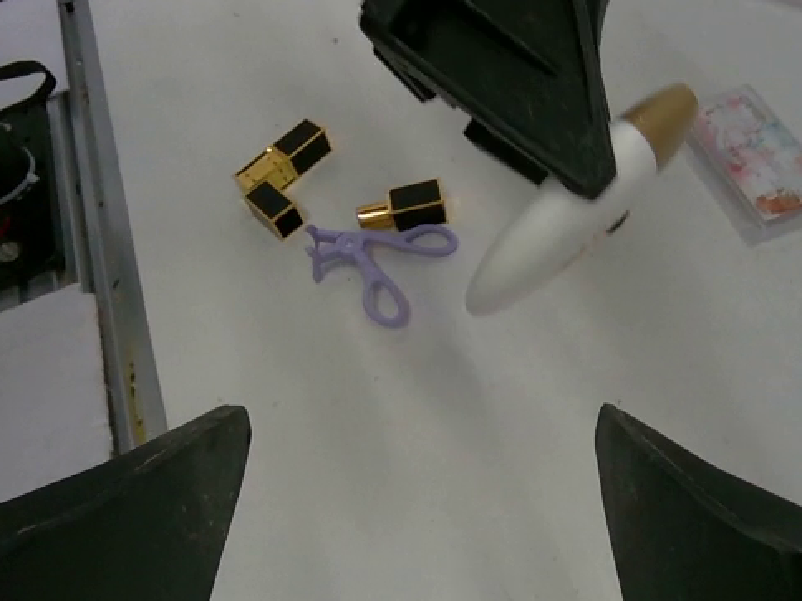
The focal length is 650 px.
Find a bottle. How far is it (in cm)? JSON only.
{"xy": [559, 225], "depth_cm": 20.3}
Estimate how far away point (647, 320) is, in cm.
39.3
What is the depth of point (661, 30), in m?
0.51
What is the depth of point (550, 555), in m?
0.34
